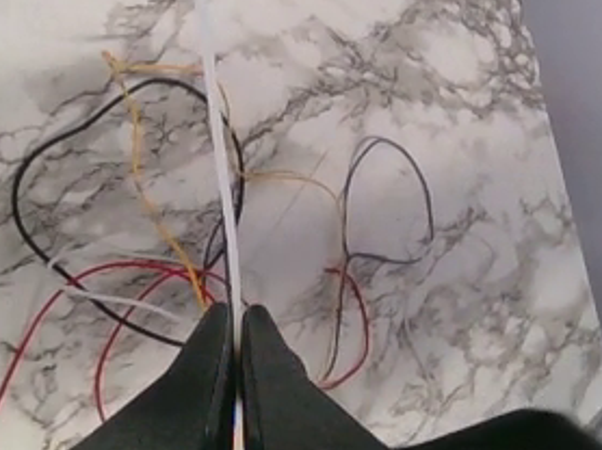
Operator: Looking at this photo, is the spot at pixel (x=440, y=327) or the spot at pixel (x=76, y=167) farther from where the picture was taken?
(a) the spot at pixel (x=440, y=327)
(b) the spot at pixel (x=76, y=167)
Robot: (a)
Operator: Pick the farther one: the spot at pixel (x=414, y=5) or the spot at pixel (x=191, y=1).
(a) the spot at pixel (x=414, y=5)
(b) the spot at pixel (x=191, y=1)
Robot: (a)
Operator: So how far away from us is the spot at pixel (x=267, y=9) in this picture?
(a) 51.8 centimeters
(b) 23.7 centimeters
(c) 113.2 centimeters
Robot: (a)
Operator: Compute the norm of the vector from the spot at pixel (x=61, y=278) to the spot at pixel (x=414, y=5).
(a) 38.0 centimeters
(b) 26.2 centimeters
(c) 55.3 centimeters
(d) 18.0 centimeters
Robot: (a)
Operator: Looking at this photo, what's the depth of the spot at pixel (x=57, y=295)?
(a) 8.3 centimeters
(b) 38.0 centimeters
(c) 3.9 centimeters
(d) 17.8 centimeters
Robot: (b)
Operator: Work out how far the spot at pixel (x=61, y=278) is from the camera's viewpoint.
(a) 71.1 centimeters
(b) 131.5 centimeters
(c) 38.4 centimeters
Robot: (c)
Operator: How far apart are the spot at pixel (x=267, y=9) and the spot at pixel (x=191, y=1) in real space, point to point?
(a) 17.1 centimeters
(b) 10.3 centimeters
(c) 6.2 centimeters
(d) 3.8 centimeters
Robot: (c)
